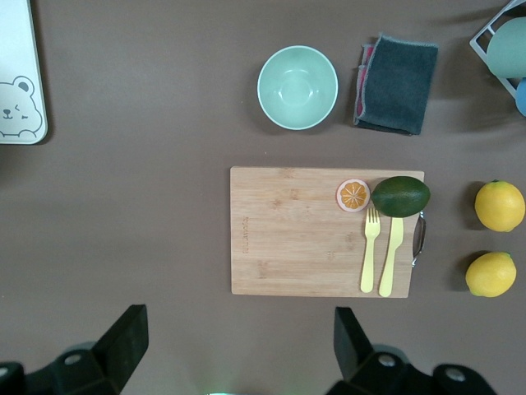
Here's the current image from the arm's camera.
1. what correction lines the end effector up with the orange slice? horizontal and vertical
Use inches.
right: 6.5 in / up: 1.0 in
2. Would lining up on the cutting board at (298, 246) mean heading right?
yes
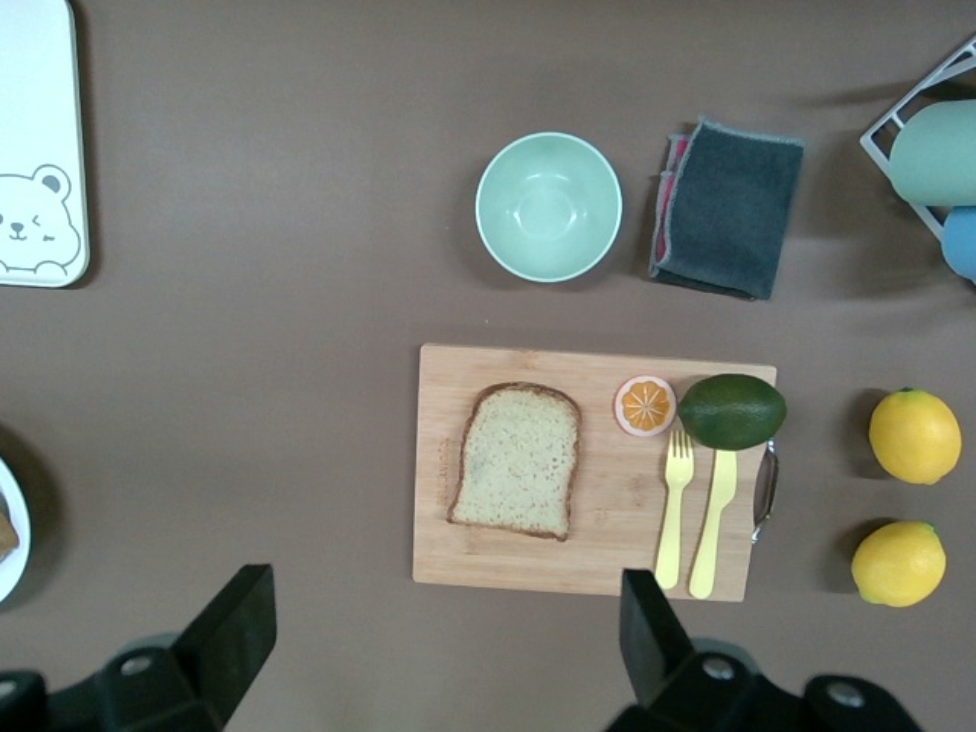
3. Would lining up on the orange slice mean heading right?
yes
